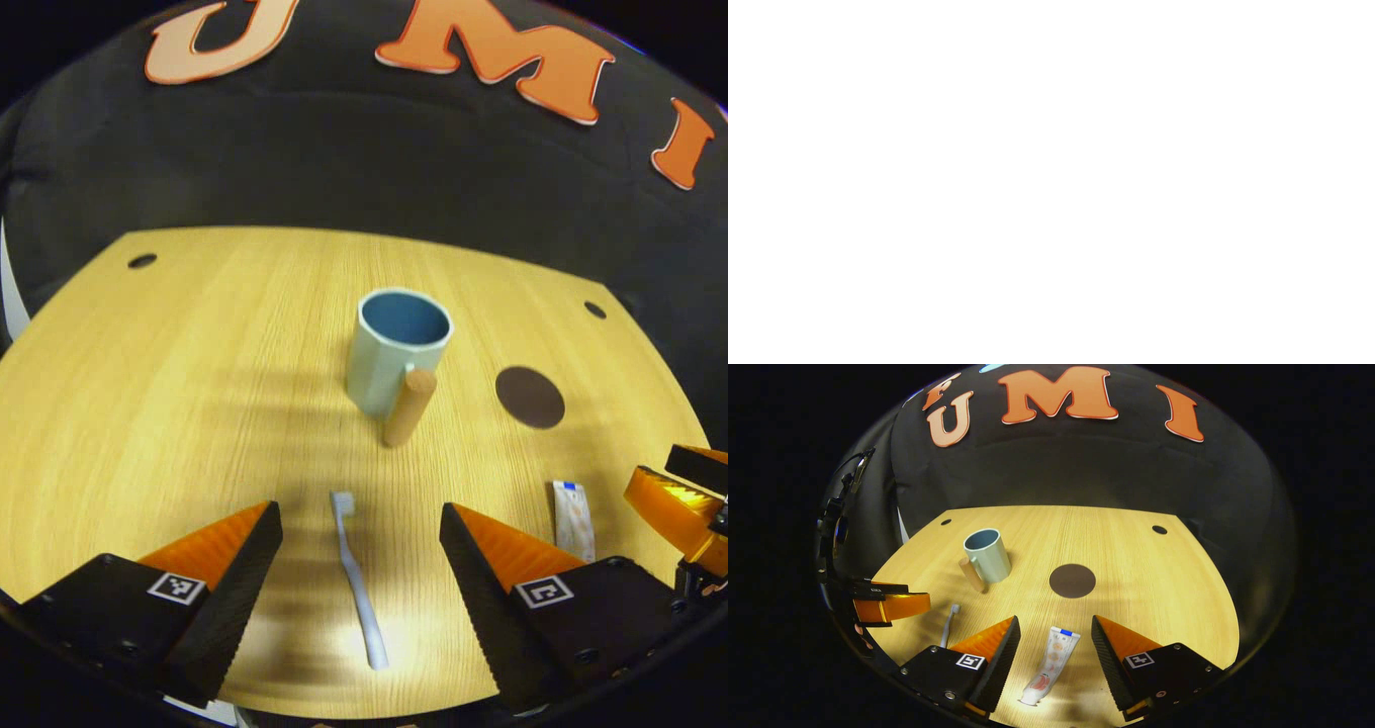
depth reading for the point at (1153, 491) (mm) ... 475
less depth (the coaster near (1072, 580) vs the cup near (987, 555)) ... cup
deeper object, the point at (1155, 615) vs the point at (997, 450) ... point at (997, 450)
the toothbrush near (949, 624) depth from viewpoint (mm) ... 234
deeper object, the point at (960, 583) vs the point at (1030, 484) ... point at (1030, 484)
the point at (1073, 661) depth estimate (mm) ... 183
